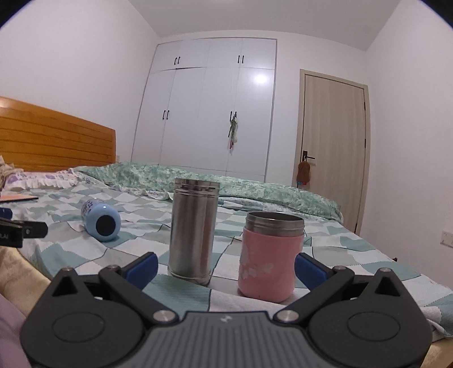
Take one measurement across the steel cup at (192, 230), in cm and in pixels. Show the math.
Actual span ≈ 5.9 cm
Edge pixels: (171, 229), (214, 233)
Apparent span = sqrt((214 - 171)^2 + (233 - 229)^2) = 43 px
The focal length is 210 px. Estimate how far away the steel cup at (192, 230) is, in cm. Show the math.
Depth = focal length * actual span / apparent span = 210 * 5.9 / 43 = 28.8 cm
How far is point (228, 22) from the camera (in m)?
2.06
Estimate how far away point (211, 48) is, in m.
2.27
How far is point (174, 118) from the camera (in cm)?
242.9
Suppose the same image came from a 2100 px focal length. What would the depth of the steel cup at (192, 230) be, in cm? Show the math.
Depth = focal length * actual span / apparent span = 2100 * 5.9 / 43 = 288.1 cm
